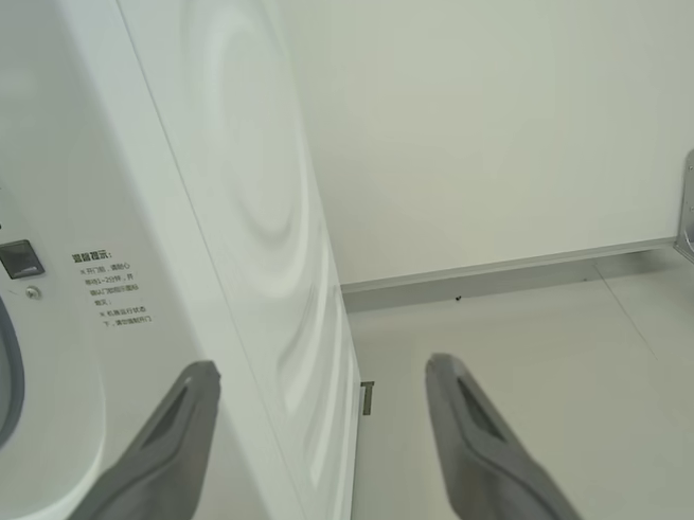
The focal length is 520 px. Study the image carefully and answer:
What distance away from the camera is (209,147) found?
0.335m

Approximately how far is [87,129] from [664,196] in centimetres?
84.6

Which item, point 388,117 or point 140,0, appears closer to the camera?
point 140,0

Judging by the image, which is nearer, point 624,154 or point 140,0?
point 140,0

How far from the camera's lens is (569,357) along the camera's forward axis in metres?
0.761

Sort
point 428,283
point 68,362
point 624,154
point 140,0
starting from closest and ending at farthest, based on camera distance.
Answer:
point 140,0 < point 68,362 < point 624,154 < point 428,283

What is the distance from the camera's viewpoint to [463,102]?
771 millimetres

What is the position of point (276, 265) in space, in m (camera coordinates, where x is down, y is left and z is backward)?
(0.005, 0.061, -0.440)

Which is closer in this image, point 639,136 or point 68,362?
point 68,362

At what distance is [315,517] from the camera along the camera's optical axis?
44.7 centimetres

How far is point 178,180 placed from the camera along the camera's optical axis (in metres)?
0.288

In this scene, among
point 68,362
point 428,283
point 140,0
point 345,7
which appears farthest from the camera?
point 428,283

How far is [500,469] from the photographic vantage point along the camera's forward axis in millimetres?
73

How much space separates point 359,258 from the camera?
0.881 metres

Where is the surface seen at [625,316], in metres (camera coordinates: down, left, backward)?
(0.087, -0.425, -0.814)

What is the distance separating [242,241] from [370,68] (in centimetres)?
47.1

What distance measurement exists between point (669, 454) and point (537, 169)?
16.86 inches

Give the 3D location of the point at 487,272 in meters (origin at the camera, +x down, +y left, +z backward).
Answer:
(0.025, -0.253, -0.968)

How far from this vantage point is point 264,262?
412mm

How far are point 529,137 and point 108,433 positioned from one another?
2.273 ft

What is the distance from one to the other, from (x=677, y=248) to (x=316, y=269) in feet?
2.061

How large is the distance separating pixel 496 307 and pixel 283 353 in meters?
0.564

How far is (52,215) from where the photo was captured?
0.257 metres
